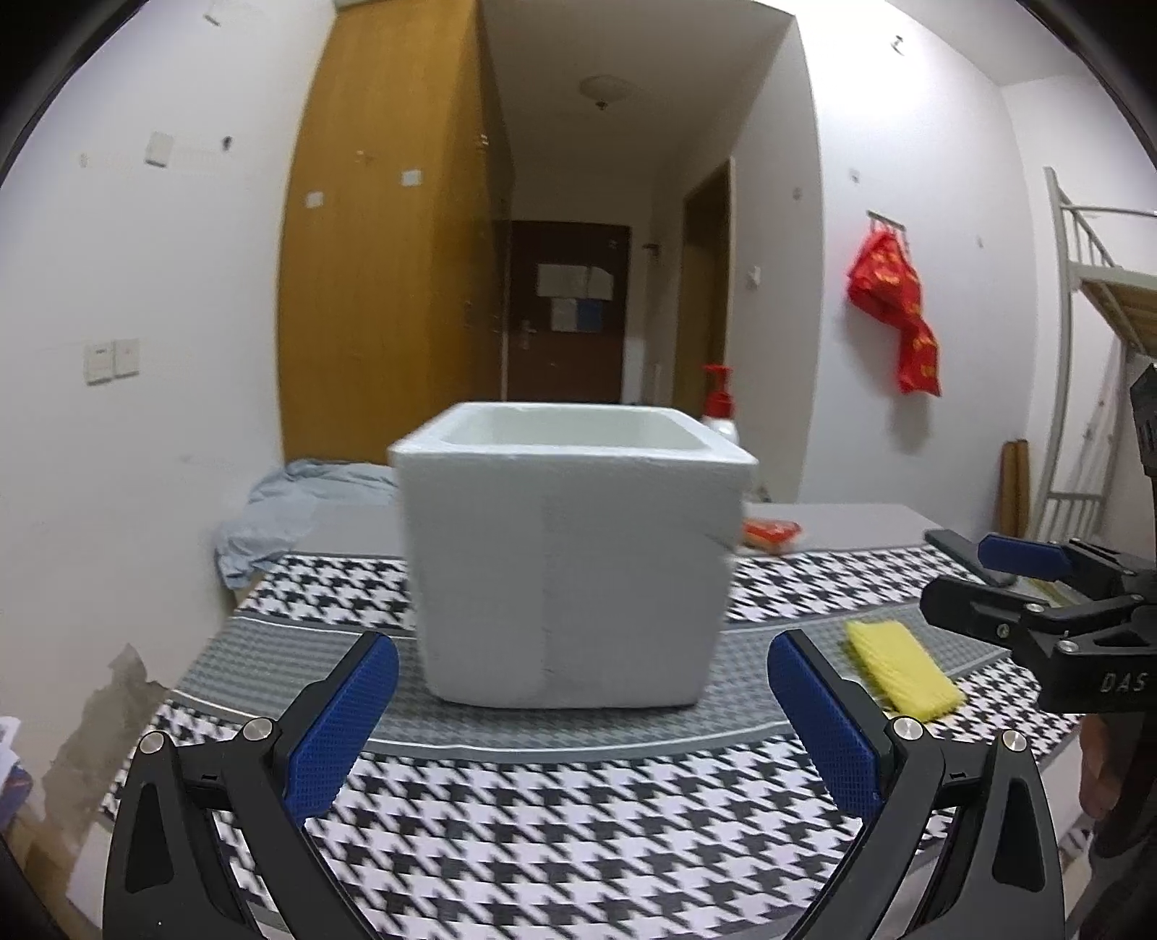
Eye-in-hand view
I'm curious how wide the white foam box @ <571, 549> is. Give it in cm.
17.3 cm.
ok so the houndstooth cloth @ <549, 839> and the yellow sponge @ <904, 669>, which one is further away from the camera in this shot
The yellow sponge.
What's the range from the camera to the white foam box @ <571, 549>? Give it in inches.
8.5 in.
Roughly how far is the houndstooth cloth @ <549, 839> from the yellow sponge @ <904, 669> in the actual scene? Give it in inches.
11.0 in.
